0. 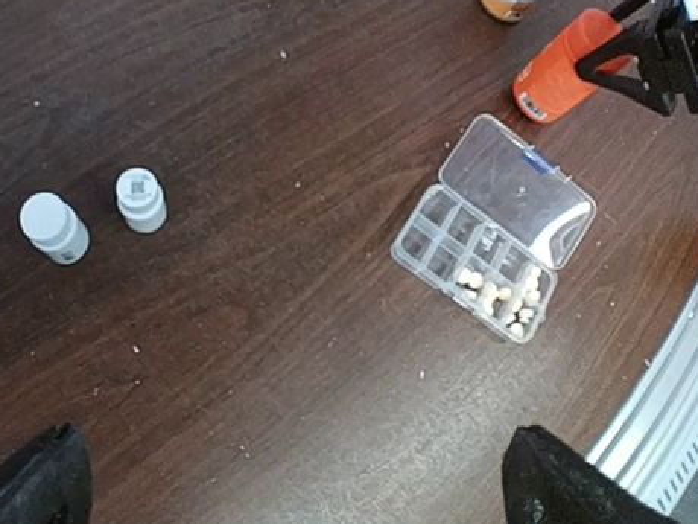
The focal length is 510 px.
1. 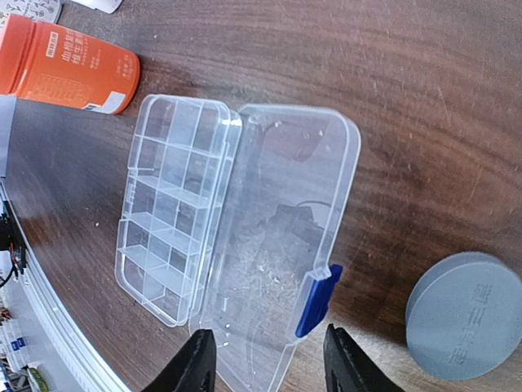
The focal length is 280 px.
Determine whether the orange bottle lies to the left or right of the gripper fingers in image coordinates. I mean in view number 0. right
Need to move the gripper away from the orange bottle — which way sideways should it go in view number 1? right
